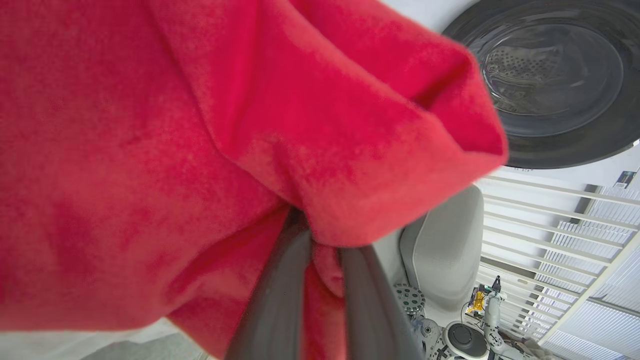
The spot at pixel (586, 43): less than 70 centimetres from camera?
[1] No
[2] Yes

[2] Yes

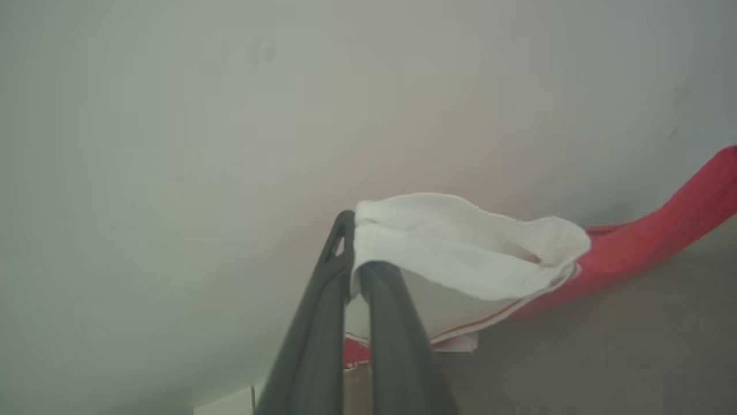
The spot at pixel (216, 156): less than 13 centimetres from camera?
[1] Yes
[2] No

[2] No

